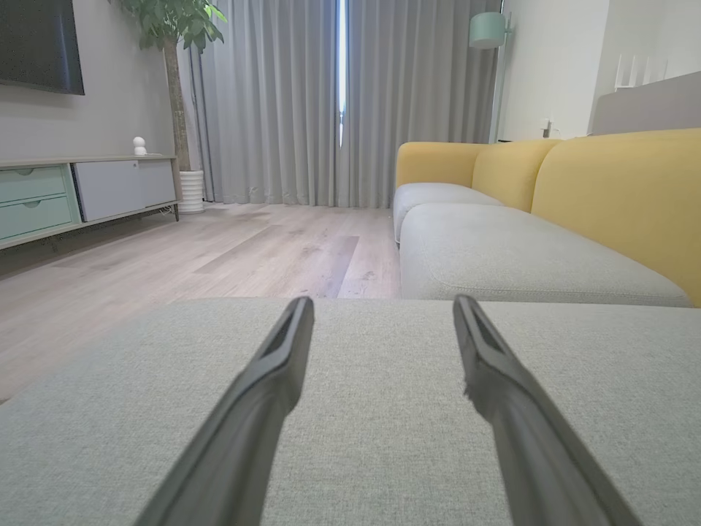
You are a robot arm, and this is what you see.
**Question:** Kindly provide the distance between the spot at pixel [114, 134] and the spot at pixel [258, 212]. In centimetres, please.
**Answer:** Around 118 cm

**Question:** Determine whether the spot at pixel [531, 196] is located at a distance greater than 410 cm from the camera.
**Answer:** No

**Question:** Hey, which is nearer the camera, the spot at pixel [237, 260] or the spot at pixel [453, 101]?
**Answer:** The spot at pixel [237, 260]

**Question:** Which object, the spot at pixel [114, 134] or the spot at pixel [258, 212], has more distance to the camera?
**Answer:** The spot at pixel [258, 212]

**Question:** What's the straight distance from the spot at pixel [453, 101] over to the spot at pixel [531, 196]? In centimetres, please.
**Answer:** Around 213 cm

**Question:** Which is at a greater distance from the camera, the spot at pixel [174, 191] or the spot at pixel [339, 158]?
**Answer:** The spot at pixel [339, 158]

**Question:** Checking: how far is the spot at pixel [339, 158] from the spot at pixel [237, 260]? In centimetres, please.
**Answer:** Around 208 cm

